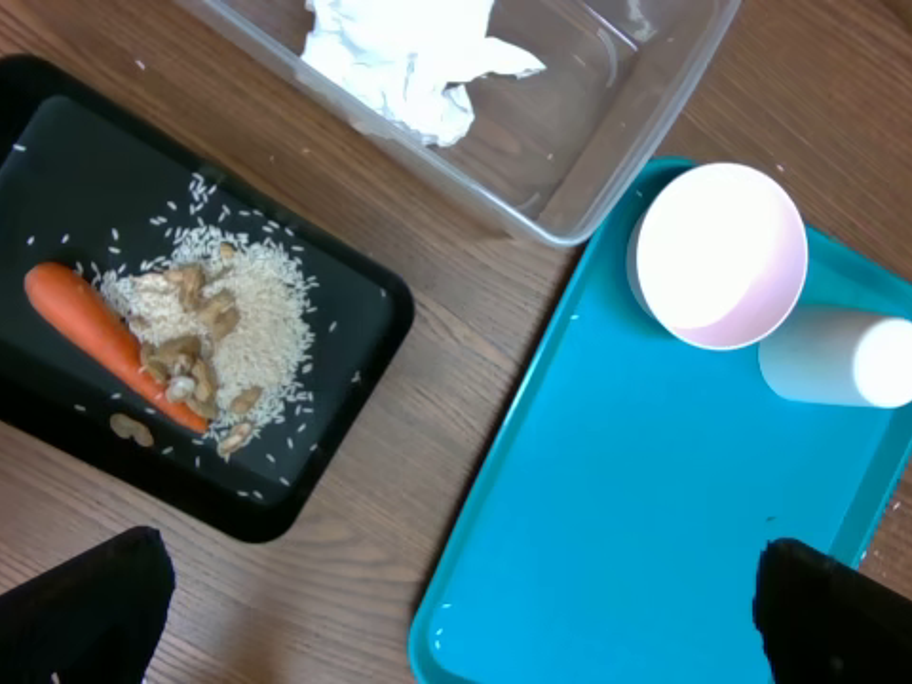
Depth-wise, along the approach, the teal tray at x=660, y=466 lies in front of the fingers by 297 millimetres.
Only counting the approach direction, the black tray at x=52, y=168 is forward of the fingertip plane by 308 millimetres.
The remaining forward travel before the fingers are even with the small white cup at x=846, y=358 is 273 millimetres.
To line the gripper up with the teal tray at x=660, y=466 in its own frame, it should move 142 millimetres to the right and 208 millimetres down.
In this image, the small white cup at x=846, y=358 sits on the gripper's right.
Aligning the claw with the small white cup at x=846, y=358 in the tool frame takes 239 millimetres to the right and 106 millimetres down.
